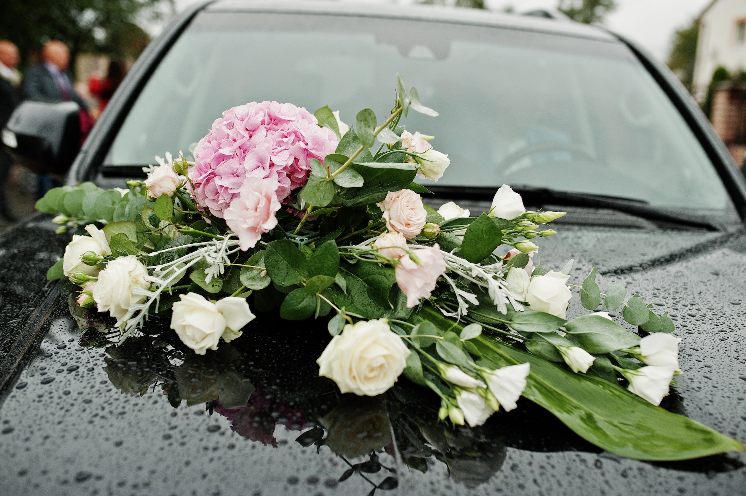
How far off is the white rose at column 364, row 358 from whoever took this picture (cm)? around 77.3cm
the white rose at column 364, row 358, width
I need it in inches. around 3.7in
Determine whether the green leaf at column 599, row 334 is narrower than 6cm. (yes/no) yes
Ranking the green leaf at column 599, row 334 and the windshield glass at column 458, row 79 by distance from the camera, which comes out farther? the windshield glass
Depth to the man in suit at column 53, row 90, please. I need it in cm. around 392.9cm
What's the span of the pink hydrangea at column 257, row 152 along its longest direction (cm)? around 18.1cm
